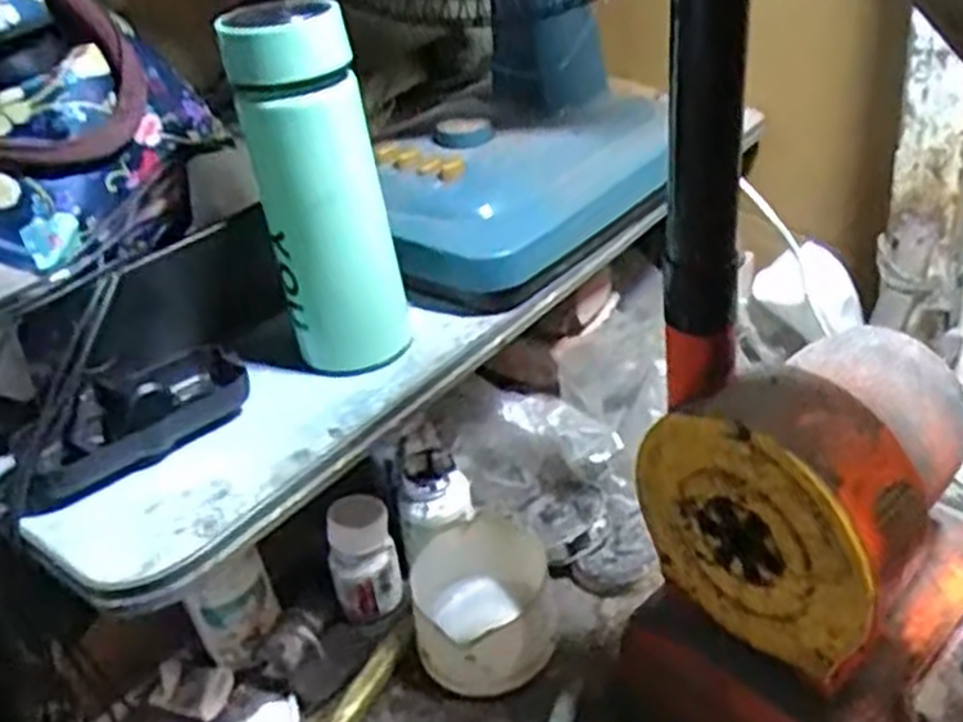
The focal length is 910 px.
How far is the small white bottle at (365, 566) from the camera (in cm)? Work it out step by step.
Opposite edges: (347, 495), (376, 620)
Real size ≈ 8.5 cm
Size in pixels = √((376 − 347)² + (620 − 495)²) = 128 px
Distance from the camera = focal length × real size ÷ size in pixels = 910 × 8.5 ÷ 128 = 60.4 cm
